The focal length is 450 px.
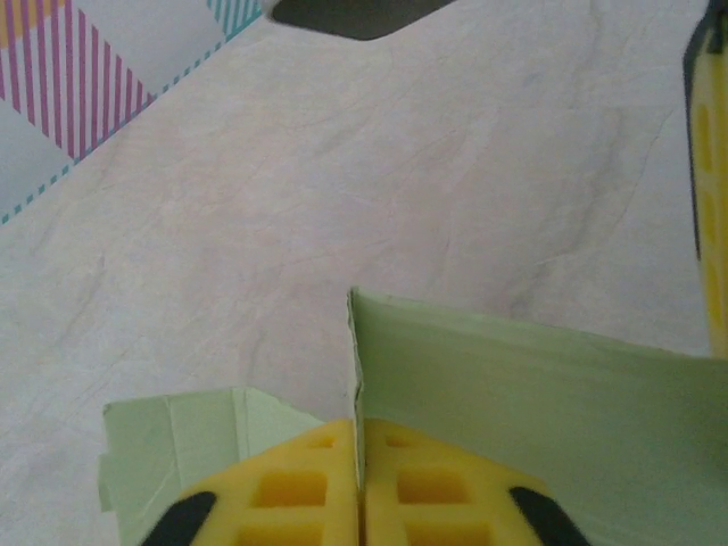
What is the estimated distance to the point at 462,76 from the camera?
0.899 feet

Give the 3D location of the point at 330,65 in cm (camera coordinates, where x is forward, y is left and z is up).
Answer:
(32.2, 2.0, 15.1)

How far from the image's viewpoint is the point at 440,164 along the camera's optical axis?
0.244m

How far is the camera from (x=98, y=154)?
357mm

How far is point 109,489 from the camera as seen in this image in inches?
8.13

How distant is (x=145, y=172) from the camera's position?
0.324 meters

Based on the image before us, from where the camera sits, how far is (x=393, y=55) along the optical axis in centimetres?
30.6

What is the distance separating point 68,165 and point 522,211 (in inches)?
14.73

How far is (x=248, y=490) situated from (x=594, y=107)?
0.249m

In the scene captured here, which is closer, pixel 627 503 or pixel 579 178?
pixel 627 503

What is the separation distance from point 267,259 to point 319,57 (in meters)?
0.176

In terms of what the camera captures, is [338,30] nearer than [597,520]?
Yes

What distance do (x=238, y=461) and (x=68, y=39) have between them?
0.342m

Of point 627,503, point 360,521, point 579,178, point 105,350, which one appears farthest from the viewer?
point 105,350

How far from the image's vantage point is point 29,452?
23.2cm

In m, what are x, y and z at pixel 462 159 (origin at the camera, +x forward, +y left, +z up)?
(0.241, -0.057, 0.062)

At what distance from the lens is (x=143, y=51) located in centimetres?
37.4

